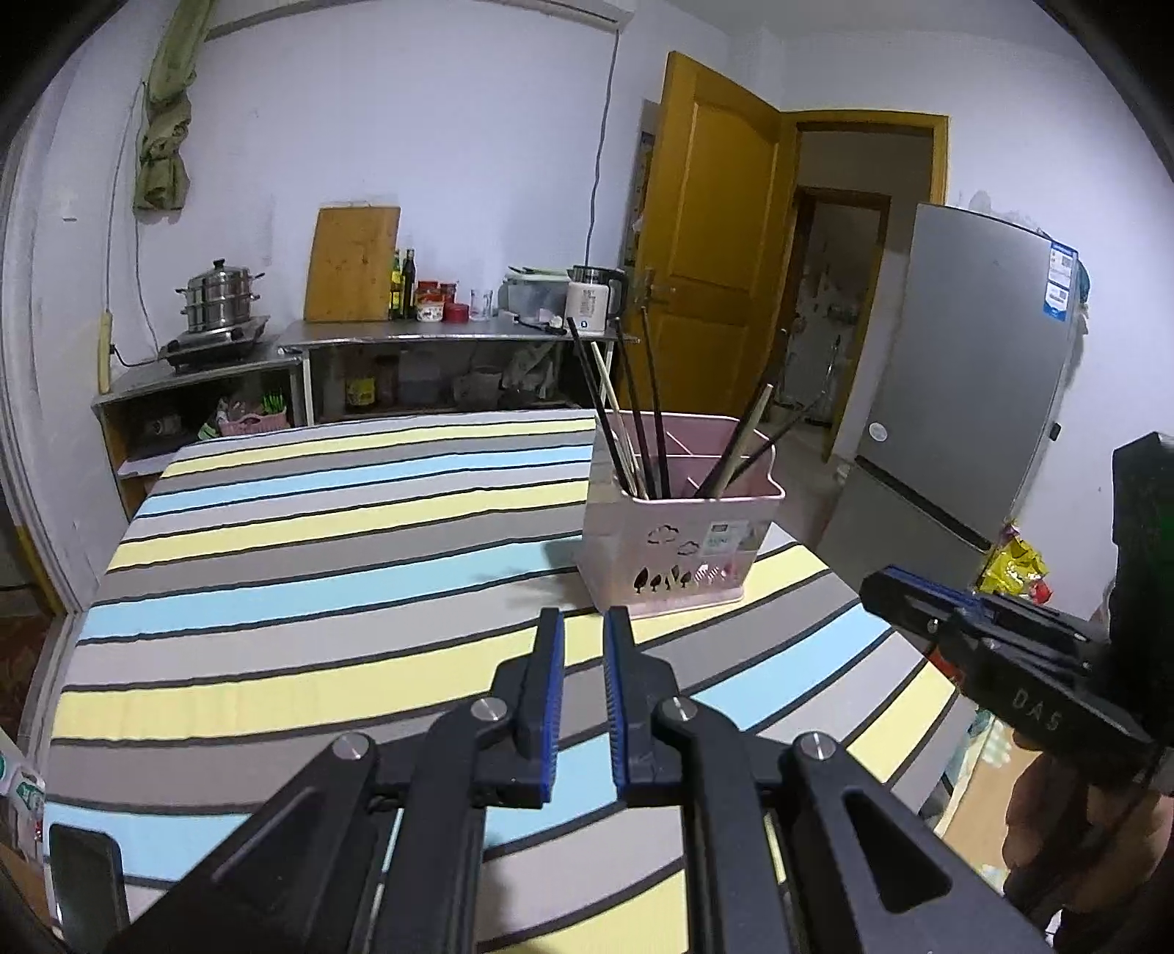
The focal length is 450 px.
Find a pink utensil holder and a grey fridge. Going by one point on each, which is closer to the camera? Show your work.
Pink utensil holder: at (654, 558), depth ≈ 33.1 cm
Grey fridge: at (960, 428), depth ≈ 78.9 cm
Comparison: 33.1 < 78.9
Closer: pink utensil holder
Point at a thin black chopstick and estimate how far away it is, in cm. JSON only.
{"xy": [621, 478], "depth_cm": 31.6}
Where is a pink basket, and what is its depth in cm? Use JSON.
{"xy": [254, 422], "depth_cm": 100.5}
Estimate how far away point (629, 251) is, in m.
1.742
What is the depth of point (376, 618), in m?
0.308
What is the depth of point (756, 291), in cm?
176.6
